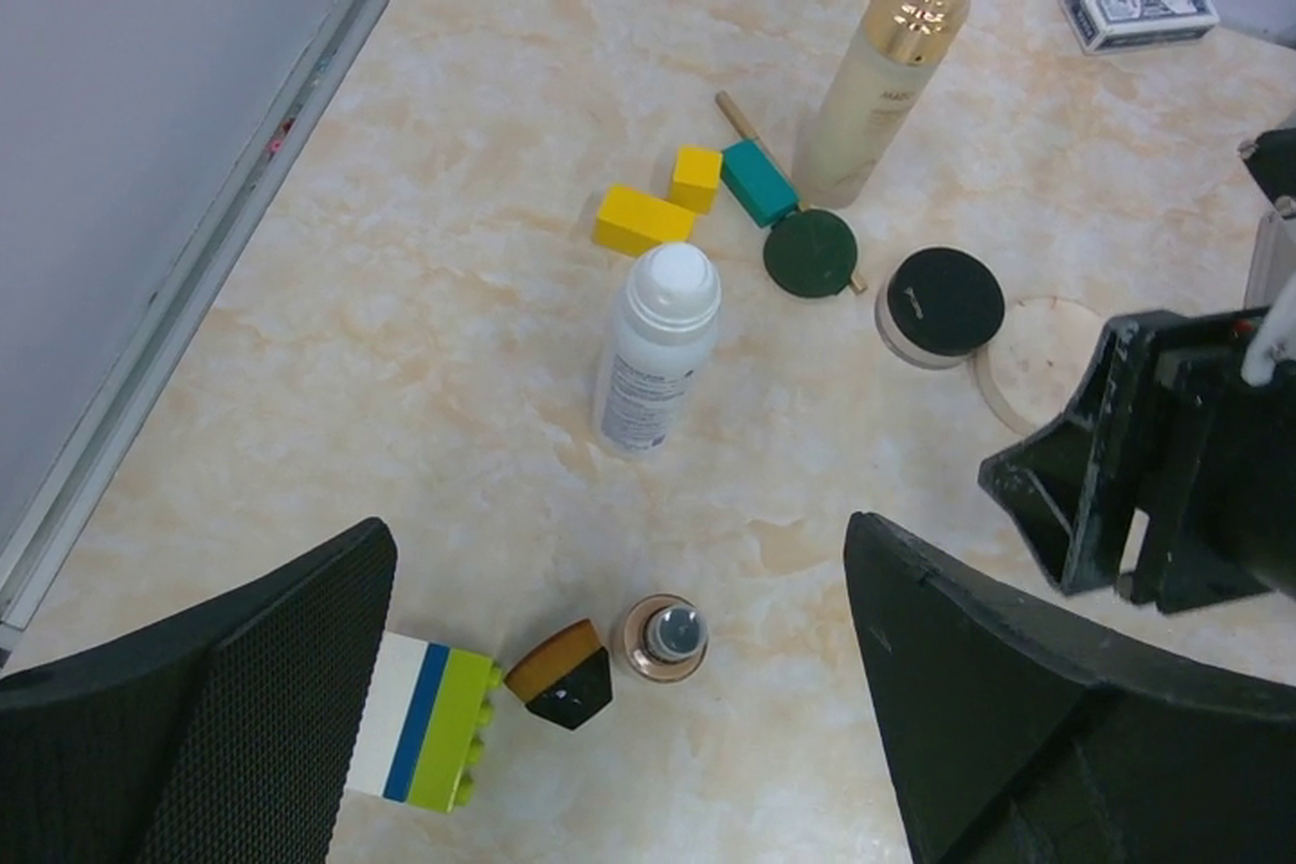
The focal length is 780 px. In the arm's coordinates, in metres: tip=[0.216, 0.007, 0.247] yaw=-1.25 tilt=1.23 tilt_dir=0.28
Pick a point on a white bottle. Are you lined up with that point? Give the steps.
White bottle: pixel (661, 341)
Where the gripper would land, going straight down: (573, 642)
Error right in the image ≈ 0.025 m
Error up in the image ≈ 0.093 m
Image right, in the arm's axes = (cos(yaw), sin(yaw)) = (cos(-1.25), sin(-1.25)) = (0.315, -0.949)
Image up, in the arm's axes = (-sin(yaw), cos(yaw)) = (0.949, 0.315)
Move = error right · image right + error up · image up = 0.025 · (0.315, -0.949) + 0.093 · (0.949, 0.315) = (0.096, 0.006) m
New position = tip + move = (0.216, 0.007) + (0.096, 0.006) = (0.312, 0.013) m
Distance to move = √(0.096² + 0.006²) = 0.096 m
Lined up (within 0.02 m)? 0.096 ≥ 0.02, so no
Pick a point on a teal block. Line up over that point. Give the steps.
Teal block: pixel (751, 179)
Where the gripper would land, going straight down: (573, 642)
Error right in the image ≈ 0.097 m
Error up in the image ≈ 0.261 m
Image right, in the arm's axes = (cos(yaw), sin(yaw)) = (cos(-1.25), sin(-1.25)) = (0.315, -0.949)
Image up, in the arm's axes = (-sin(yaw), cos(yaw)) = (0.949, 0.315)
Move = error right · image right + error up · image up = 0.097 · (0.315, -0.949) + 0.261 · (0.949, 0.315) = (0.278, -0.010) m
New position = tip + move = (0.216, 0.007) + (0.278, -0.010) = (0.494, -0.003) m
Distance to move = √(0.278² + (-0.010)²) = 0.278 m
Lined up before moving (within 0.02 m)? 0.278 ≥ 0.02, so no
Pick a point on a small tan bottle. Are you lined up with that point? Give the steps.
Small tan bottle: pixel (837, 144)
Where the gripper would land, going straight down: (573, 642)
Error right in the image ≈ 0.134 m
Error up in the image ≈ 0.254 m
Image right, in the arm's axes = (cos(yaw), sin(yaw)) = (cos(-1.25), sin(-1.25)) = (0.315, -0.949)
Image up, in the arm's axes = (-sin(yaw), cos(yaw)) = (0.949, 0.315)
Move = error right · image right + error up · image up = 0.134 · (0.315, -0.949) + 0.254 · (0.949, 0.315) = (0.283, -0.047) m
New position = tip + move = (0.216, 0.007) + (0.283, -0.047) = (0.499, -0.040) m
Distance to move = √(0.283² + (-0.047)²) = 0.287 m
Lined up (within 0.02 m)? 0.287 ≥ 0.02, so no
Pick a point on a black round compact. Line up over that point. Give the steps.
Black round compact: pixel (942, 297)
Where the gripper would land, going straight down: (573, 642)
Error right in the image ≈ 0.194 m
Error up in the image ≈ 0.180 m
Image right, in the arm's axes = (cos(yaw), sin(yaw)) = (cos(-1.25), sin(-1.25)) = (0.315, -0.949)
Image up, in the arm's axes = (-sin(yaw), cos(yaw)) = (0.949, 0.315)
Move = error right · image right + error up · image up = 0.194 · (0.315, -0.949) + 0.180 · (0.949, 0.315) = (0.232, -0.127) m
New position = tip + move = (0.216, 0.007) + (0.232, -0.127) = (0.448, -0.120) m
Distance to move = √(0.232² + (-0.127)²) = 0.264 m
Lined up before moving (within 0.02 m)? 0.264 ≥ 0.02, so no
